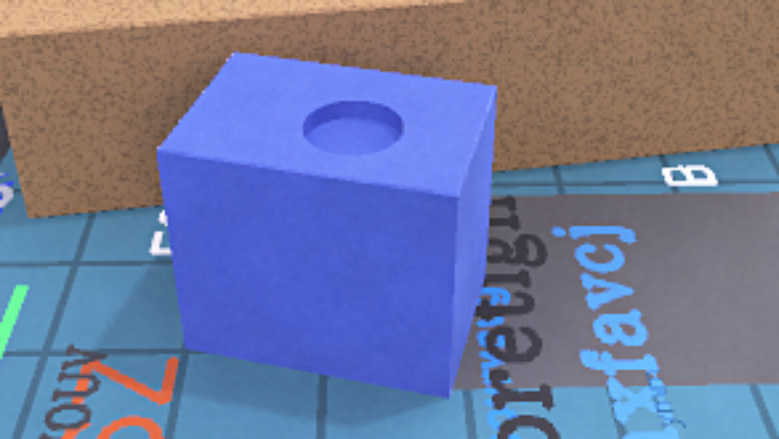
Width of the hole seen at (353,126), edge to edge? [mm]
21mm
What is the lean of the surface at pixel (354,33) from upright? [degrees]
0°
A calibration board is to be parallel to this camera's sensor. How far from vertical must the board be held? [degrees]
37°
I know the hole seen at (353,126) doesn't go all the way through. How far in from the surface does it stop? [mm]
4mm
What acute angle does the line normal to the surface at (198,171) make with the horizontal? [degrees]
1°
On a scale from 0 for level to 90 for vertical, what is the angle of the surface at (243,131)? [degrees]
0°
